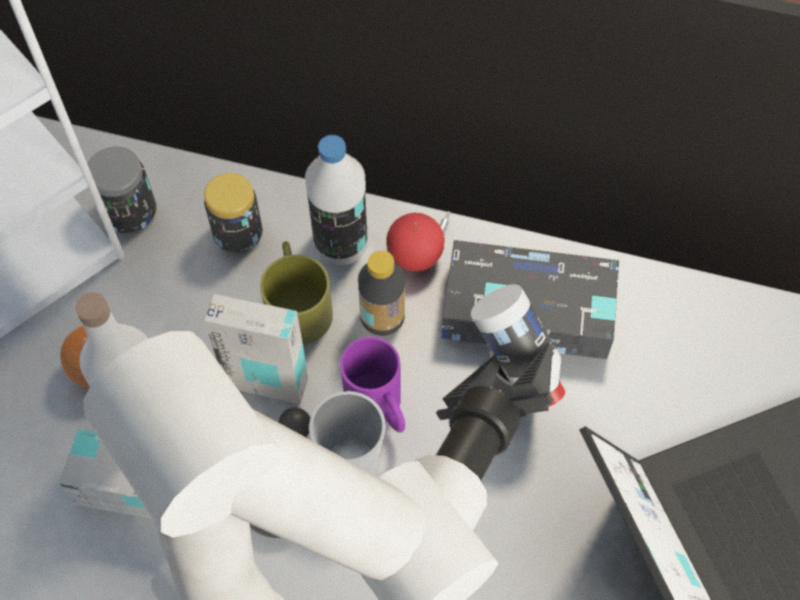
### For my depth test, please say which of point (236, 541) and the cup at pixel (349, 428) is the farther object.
The cup at pixel (349, 428).

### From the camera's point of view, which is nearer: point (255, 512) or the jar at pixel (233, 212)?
Point (255, 512).

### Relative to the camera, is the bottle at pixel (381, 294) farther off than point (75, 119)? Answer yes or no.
No.

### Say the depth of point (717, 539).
~1.34 m.

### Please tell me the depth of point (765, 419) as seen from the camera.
~1.41 m.

